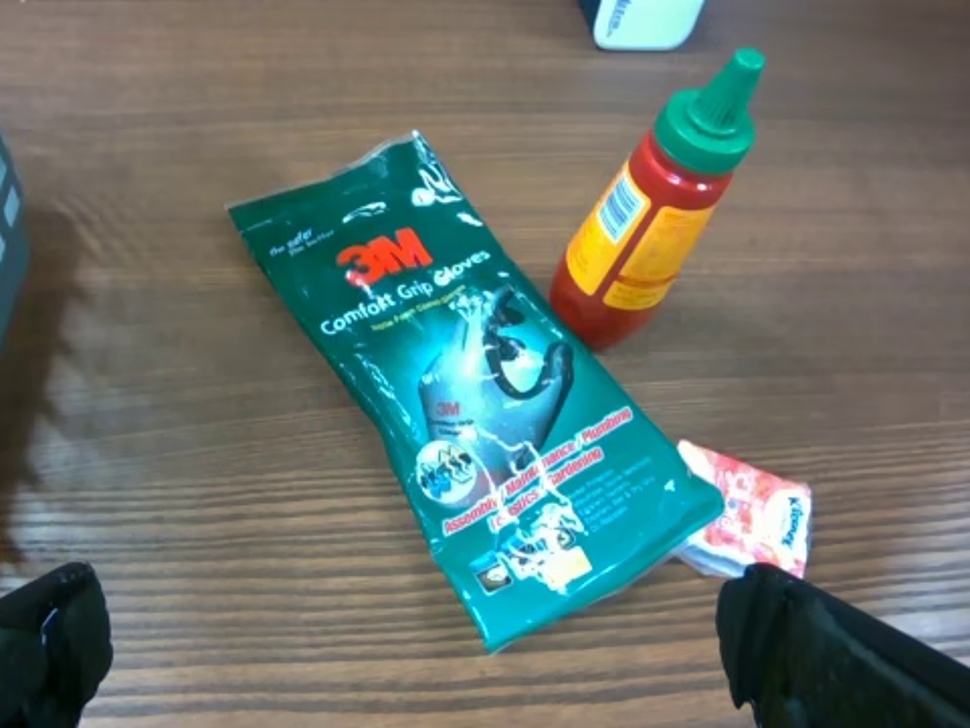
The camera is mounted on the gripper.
Operator: Along the gripper's axis, how far is the packet at (558, 498) ahead of the jaws? Use cm.
Robot: Approx. 18.7 centimetres
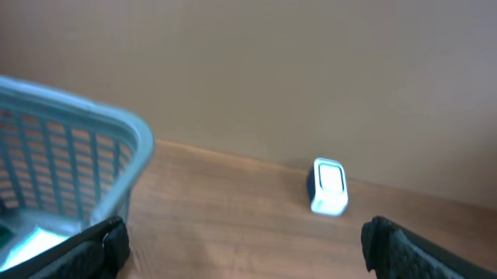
Operator: Along the gripper's axis, how far is the basket at (76, 142) ahead of the jaws? Use cm.
Robot: Approx. 24.4 centimetres
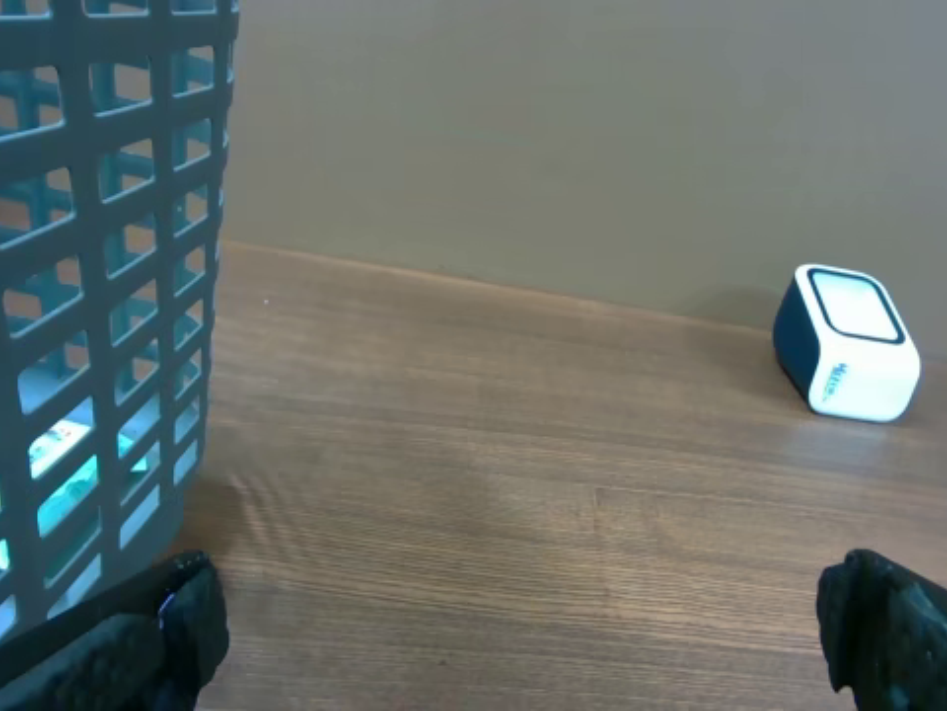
Operator: Along the gripper's axis, how far is the basket at (32, 344) ahead of the jaws? Use cm.
Robot: Approx. 6.9 centimetres
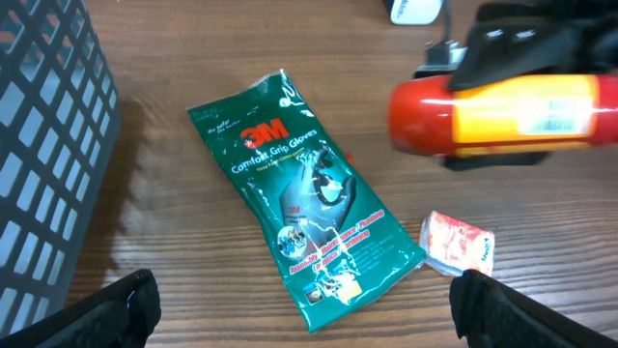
Operator: Along the gripper's axis, how far is the package at (344, 249) ahead of the jaws? Use cm.
Robot: Approx. 17.9 centimetres
